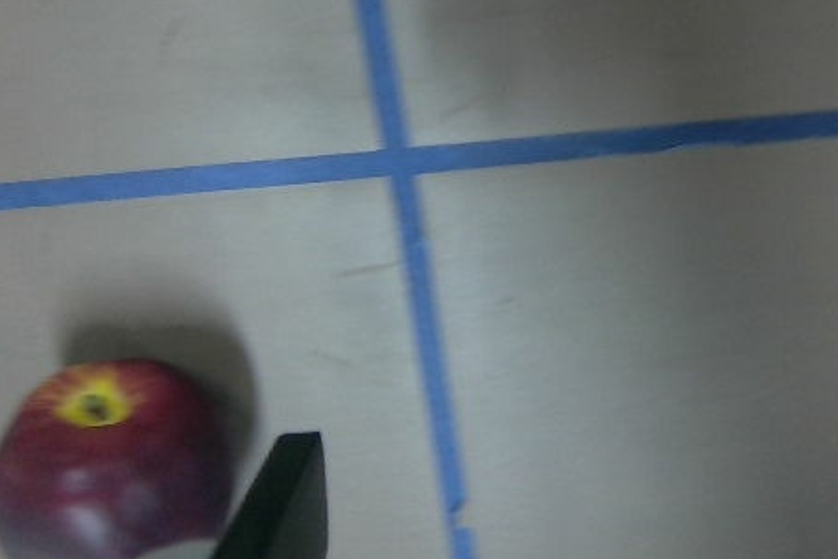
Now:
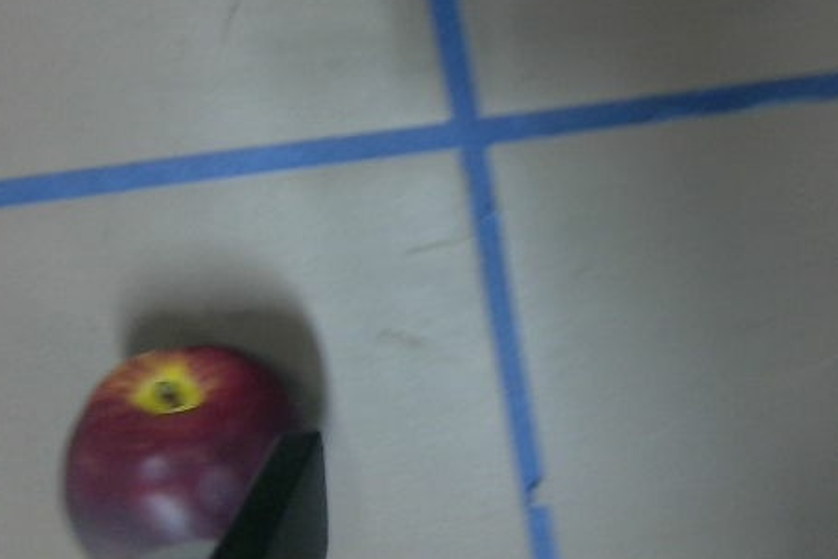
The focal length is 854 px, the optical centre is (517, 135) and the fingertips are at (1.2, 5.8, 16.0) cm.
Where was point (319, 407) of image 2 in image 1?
[248, 423]
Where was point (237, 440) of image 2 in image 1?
[160, 454]
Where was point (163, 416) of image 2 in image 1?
[89, 429]
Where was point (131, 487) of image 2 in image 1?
[55, 499]
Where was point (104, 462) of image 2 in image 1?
[29, 472]
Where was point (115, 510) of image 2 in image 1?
[38, 520]
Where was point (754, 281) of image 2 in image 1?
[678, 315]
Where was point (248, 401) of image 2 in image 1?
[173, 416]
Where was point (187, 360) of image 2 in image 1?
[116, 374]
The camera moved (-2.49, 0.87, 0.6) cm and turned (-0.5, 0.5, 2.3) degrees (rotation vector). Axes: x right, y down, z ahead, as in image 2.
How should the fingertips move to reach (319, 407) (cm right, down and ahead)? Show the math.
Same point in image 1: (248, 423)
Lens distortion: small
With the camera's turn undone = (248, 423) rotated by (0.5, -0.5, -2.3) degrees = (252, 426)
Parallax in x = 252 - 319 = -67 px
Pixels from centre = 252 - 517 = -265 px
Depth = (focal length * move right - pixels from centre * move ahead) / parallax = (854 * (-2.49) - (-265) * 0.6) / (-67) = (-2126.46 - (-159)) / (-67) = -1967.46 / (-67) = 29.4 cm
Right of the camera = (x - centre x) * depth / focal length = (319 - 517) * 29.4 / 854 = -6.8 cm
Down from the camera = (y - centre y) * depth / focal length = (407 - 135) * 29.4 / 854 = 9.4 cm
From the fingertips = (right, down, depth) - fingertips = (-6.8, 9.4, 29.4) - (1.2, 5.8, 16.0) = (-8.0, 3.6, 13.4) cm
Is that point where the fingertips would close? no
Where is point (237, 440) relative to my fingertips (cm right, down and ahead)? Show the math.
Same point in image 1: (160, 454)
Lens distortion: small
With the camera's turn undone = (160, 454) rotated by (0.5, -0.5, -2.3) degrees = (165, 461)
Parallax in x = 165 - 237 = -72 px
Pixels from centre = 165 - 517 = -352 px
Depth = (focal length * move right - pixels from centre * move ahead) / parallax = (854 * (-2.49) - (-352) * 0.6) / (-72) = (-2126.46 - (-211.2)) / (-72) = -1915.26 / (-72) = 26.6 cm
Right of the camera = (x - centre x) * depth / focal length = (237 - 517) * 26.6 / 854 = -8.7 cm
Down from the camera = (y - centre y) * depth / focal length = (440 - 135) * 26.6 / 854 = 9.5 cm
From the fingertips = (right, down, depth) - fingertips = (-8.7, 9.5, 26.6) - (1.2, 5.8, 16.0) = (-9.9, 3.7, 10.6) cm
Is that point where the fingertips would close? no
